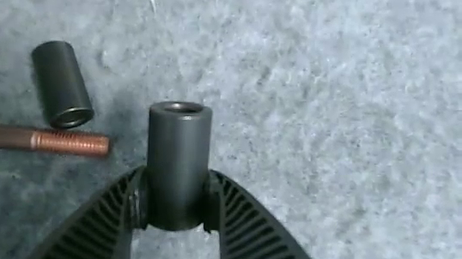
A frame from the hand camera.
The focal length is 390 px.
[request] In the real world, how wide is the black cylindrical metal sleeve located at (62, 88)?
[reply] It measures about 18 millimetres.
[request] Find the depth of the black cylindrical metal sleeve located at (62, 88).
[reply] 156 millimetres.
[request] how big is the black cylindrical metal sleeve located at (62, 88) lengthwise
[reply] 38 millimetres or so.
